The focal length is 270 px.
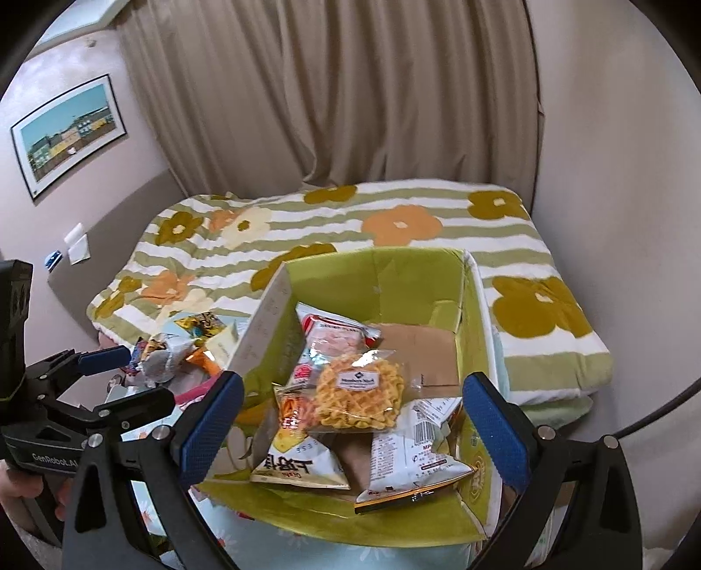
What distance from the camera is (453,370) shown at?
12.42 inches

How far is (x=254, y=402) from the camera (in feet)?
0.866

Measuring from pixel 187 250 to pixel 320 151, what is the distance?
793 millimetres

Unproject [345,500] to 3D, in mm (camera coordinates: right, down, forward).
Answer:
(-5, 196, 209)

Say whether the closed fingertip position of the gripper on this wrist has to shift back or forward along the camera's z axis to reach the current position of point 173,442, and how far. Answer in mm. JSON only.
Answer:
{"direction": "back", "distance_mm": 68}

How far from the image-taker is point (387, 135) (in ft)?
3.628

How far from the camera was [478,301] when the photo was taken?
0.811ft

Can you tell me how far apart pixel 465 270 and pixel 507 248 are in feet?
1.776

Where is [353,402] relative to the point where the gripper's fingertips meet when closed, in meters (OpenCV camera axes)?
(0.001, 0.055, 0.096)

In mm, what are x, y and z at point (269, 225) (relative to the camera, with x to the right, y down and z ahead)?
(-352, -317, 1102)

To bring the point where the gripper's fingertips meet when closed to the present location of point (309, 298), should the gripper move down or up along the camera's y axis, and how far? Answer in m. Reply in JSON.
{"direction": "up", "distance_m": 0.037}

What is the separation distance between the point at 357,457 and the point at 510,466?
0.752 ft

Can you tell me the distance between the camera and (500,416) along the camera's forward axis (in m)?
0.077

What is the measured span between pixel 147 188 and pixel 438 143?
164.0cm

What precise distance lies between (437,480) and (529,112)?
1.309m

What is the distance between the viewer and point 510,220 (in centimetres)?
80.4

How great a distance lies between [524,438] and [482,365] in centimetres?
16.4

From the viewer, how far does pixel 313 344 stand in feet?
0.983

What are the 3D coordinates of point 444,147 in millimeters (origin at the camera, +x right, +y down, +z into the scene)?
(440, -711, 1068)

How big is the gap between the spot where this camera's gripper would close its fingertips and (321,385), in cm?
12.9

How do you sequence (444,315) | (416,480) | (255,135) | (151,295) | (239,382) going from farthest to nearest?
(255,135) → (151,295) → (444,315) → (416,480) → (239,382)

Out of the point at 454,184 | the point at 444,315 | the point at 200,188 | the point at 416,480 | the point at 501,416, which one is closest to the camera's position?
the point at 501,416

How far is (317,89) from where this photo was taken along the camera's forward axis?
0.953 m

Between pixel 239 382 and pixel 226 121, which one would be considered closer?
pixel 239 382

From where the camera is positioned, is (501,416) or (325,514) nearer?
(501,416)

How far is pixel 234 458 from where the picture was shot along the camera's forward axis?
0.683 feet

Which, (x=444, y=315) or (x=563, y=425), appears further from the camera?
(x=563, y=425)
